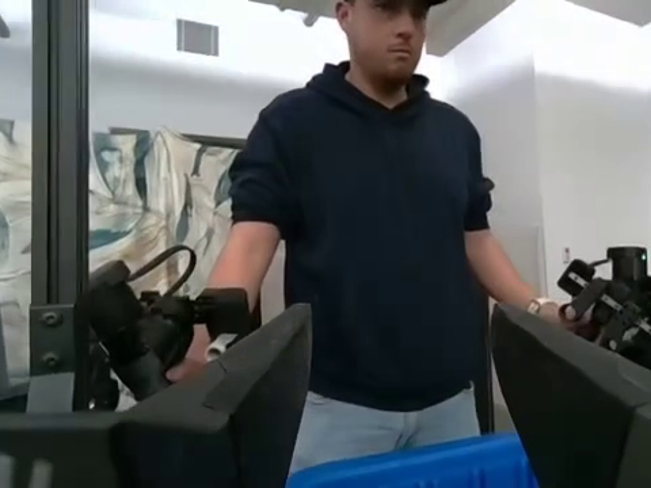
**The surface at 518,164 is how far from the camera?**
307.6 cm

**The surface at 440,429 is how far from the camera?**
70.5 cm

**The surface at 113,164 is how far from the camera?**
251.3 cm

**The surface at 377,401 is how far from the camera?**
68.3 cm

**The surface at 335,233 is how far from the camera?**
67.8 cm

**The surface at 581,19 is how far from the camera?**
301.4 cm

